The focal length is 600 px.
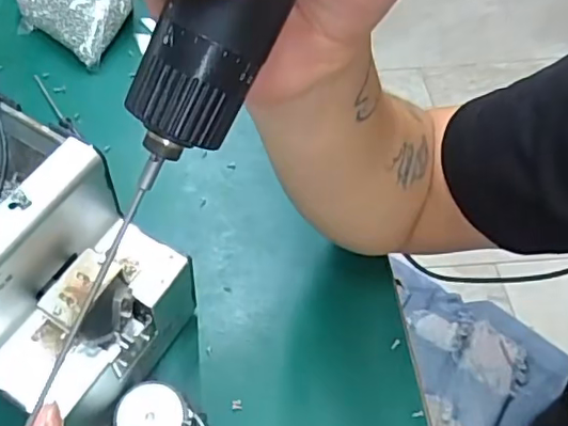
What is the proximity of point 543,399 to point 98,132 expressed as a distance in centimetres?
43.1

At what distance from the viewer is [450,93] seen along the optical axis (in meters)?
1.69

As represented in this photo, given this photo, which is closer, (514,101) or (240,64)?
(240,64)

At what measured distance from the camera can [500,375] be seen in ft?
1.79

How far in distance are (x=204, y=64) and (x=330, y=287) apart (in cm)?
30.5

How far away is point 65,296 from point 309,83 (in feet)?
0.61

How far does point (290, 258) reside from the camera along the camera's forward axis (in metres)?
0.46

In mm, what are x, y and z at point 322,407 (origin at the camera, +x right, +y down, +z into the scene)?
(24, 126, 406)

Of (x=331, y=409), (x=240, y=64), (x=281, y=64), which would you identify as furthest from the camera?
(x=331, y=409)

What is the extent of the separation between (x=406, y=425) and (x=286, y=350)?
0.289 ft

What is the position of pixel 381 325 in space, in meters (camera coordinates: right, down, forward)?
(0.067, 0.078, 0.438)

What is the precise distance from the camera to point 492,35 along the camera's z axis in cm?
181.3

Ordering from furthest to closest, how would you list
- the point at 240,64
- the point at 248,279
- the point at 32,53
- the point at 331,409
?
the point at 32,53
the point at 248,279
the point at 331,409
the point at 240,64

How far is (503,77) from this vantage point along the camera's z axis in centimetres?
172.7

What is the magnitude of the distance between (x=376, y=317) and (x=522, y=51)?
5.065ft

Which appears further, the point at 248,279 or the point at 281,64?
the point at 248,279

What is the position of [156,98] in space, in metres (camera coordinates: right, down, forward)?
(-0.037, -0.033, 0.170)

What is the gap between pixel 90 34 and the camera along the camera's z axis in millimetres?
548

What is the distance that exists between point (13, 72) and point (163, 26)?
461 mm

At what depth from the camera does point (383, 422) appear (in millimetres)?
402

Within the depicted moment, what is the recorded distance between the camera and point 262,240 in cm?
46.6

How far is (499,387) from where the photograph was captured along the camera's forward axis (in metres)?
0.54

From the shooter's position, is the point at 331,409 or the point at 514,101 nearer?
the point at 514,101
